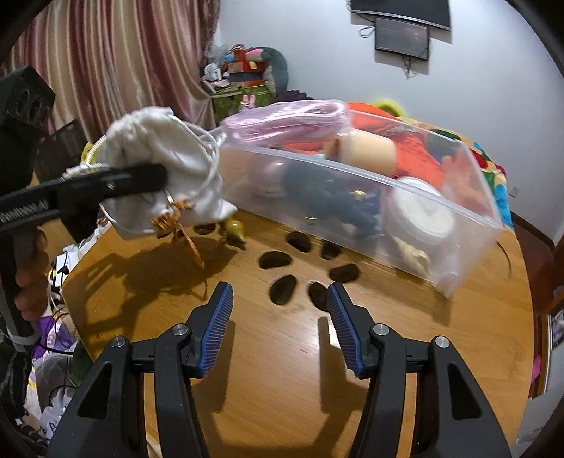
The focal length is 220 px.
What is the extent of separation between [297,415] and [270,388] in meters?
0.024

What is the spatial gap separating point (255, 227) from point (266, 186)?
45 mm

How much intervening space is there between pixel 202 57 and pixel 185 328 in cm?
228.9

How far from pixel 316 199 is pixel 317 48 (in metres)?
1.864

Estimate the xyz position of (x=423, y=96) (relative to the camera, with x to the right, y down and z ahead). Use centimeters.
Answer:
(108.1, -101.5, 109.6)

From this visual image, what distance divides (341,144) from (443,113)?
66.38 inches

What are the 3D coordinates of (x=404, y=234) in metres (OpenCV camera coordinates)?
(0.085, 0.000, 0.129)

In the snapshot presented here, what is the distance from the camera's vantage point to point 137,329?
0.445 ft

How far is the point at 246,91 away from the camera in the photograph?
4.672 feet

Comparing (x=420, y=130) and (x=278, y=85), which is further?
(x=278, y=85)

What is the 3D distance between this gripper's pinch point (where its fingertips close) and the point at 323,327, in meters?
0.039

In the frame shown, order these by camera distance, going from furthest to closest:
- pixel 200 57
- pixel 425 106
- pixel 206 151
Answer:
pixel 200 57
pixel 425 106
pixel 206 151

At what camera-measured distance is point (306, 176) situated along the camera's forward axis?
0.469 ft

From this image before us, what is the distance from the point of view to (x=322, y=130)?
168 millimetres

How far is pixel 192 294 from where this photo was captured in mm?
158

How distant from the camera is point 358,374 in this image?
0.205ft

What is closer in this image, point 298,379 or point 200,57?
point 298,379

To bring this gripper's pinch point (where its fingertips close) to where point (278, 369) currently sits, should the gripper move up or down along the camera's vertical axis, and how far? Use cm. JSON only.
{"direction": "down", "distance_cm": 4.7}

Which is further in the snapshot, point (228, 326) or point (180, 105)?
point (180, 105)

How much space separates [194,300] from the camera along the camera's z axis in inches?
6.05

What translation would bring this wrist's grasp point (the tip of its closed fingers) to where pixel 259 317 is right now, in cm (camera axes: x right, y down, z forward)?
(-1.3, 2.1, 1.2)

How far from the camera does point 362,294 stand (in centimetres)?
14.6

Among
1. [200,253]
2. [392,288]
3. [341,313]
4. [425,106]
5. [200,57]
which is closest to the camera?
[341,313]

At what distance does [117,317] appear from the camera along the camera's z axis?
142mm

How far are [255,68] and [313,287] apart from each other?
1.892m

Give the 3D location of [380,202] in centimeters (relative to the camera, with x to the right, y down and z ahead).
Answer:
(6.4, -1.9, 12.3)

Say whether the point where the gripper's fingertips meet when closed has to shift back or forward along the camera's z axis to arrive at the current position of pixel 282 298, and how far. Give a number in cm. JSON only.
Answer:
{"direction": "forward", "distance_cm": 2.1}
